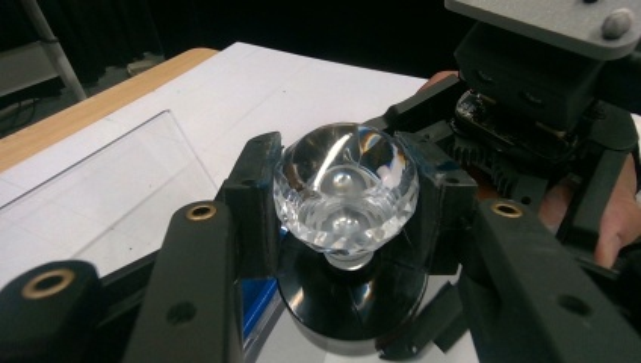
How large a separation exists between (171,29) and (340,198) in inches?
56.30

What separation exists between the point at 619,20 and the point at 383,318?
0.09m

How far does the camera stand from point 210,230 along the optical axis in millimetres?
70

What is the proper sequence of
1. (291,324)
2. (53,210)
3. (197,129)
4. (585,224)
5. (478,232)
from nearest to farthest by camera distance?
(478,232), (585,224), (53,210), (291,324), (197,129)

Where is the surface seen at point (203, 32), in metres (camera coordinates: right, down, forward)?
(-0.411, -0.523, 1.141)

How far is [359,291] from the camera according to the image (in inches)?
3.94

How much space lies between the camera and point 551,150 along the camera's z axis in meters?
0.12

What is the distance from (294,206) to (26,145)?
0.44 meters

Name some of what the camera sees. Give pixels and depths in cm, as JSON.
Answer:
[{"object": "knob", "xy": [345, 191], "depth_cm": 8.0}]

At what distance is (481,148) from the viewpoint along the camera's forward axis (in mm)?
141

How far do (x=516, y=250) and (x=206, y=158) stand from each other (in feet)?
1.05

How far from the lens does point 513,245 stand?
63 mm

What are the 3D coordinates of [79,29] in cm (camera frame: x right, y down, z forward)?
(-120.1, -75.8, 161.7)

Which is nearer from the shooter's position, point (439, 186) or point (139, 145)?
point (439, 186)

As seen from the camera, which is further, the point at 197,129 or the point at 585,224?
the point at 197,129

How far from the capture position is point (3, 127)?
1.46m

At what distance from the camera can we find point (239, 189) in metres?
0.08

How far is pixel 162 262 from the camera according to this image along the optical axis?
0.06m
